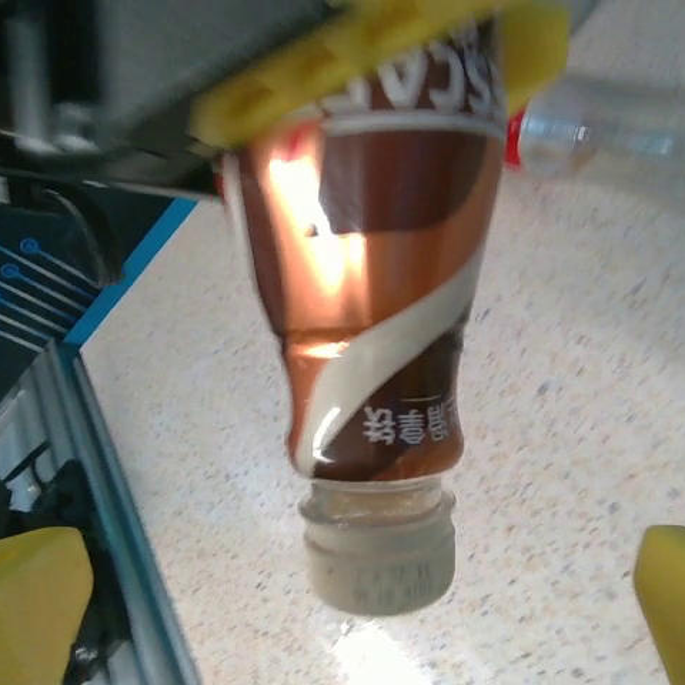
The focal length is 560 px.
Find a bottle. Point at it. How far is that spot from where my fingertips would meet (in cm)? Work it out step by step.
Where the fingertips would meet: at (360, 555), depth ≈ 9.3 cm
Bottle: at (360, 203), depth ≈ 9.1 cm
Forward = object depth − fingertip depth = 9.1 − 9.3 = -0.2 cm
Right of the fingertips ≈ 0.0 cm
Down from the fingertips ≈ -5.8 cm
Distance = √(forward² + right² + down²) = √((-0.2)² + 0.0² + (-5.8)²) = 5.8 cm
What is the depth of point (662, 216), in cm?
30.8
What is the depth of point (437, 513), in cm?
10.9
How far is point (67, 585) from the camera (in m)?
0.087
